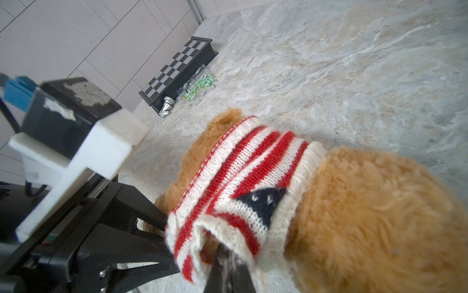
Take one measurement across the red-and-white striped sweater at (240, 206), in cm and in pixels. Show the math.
Real size ~ 6.7 cm
Opposite edges: (188, 187), (290, 224)
Size in pixels = sqrt((290 - 188)**2 + (224 - 187)**2) = 109 px
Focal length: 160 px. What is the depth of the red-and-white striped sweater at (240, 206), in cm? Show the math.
Distance from the camera = focal length * real size / size in pixels = 160 * 6.7 / 109 = 9.8 cm
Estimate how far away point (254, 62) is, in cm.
39.3
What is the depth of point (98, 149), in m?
0.085
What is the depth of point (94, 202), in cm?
12.7
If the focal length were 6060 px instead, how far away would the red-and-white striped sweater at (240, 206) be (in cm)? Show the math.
Distance from the camera = focal length * real size / size in pixels = 6060 * 6.7 / 109 = 372.5 cm
